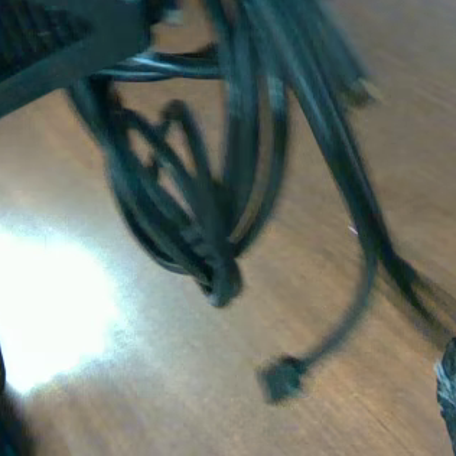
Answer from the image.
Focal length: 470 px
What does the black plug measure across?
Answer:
3.6 cm
